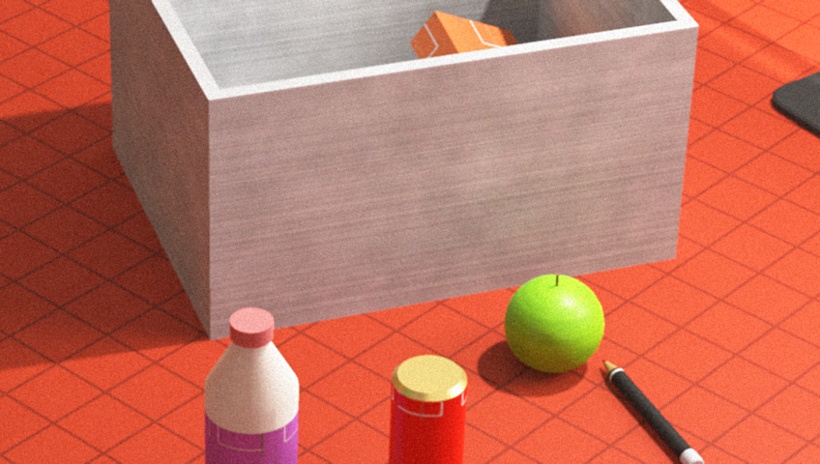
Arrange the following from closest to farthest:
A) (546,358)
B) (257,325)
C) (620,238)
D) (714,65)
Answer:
(257,325) < (546,358) < (620,238) < (714,65)

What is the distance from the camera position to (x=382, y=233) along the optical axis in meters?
2.290

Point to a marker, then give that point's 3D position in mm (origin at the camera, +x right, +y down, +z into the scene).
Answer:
(652, 415), at (184, 139, 2205)

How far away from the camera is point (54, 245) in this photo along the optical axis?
2.394 metres

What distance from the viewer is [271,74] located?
8.278 feet

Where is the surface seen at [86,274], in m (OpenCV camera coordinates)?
(-0.262, 0.034, 2.360)

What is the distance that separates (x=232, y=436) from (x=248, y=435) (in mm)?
11

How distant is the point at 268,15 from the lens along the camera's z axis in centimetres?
249.0

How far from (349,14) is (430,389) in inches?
23.01

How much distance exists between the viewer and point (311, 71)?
2535mm

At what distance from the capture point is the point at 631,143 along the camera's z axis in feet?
7.633

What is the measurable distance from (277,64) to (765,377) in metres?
0.532

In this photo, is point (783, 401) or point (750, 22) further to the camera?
point (750, 22)

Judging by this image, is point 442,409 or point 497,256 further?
point 497,256

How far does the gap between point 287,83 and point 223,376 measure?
0.283 metres

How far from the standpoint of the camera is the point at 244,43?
2497mm

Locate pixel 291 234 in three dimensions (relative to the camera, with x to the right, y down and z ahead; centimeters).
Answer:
(-9.2, 0.2, 226.0)

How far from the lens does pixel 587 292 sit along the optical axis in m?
2.246
